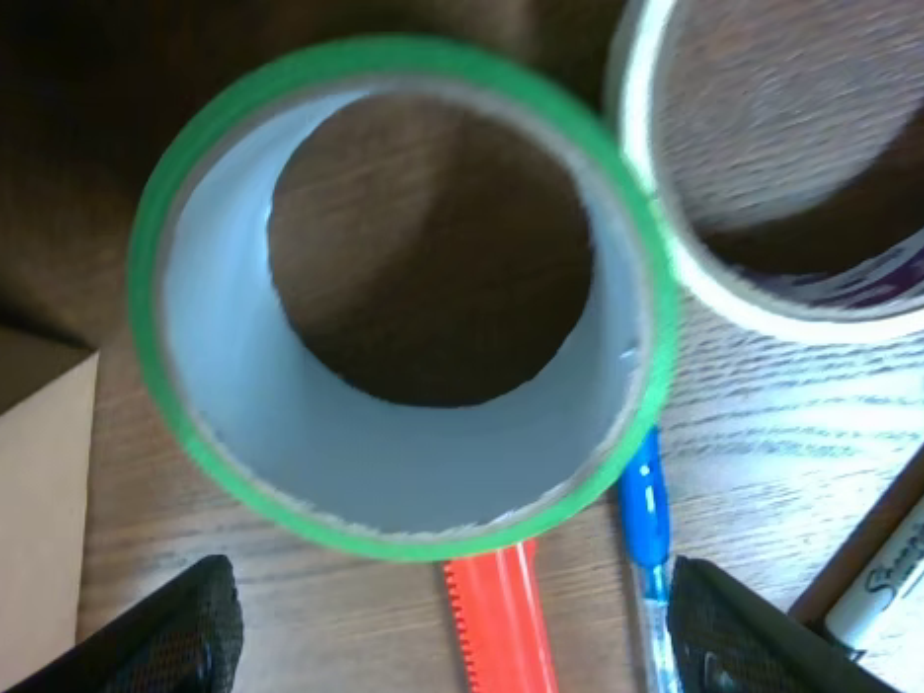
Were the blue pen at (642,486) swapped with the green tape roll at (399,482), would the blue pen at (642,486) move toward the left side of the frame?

yes

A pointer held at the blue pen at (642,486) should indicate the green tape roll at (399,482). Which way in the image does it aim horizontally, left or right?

left

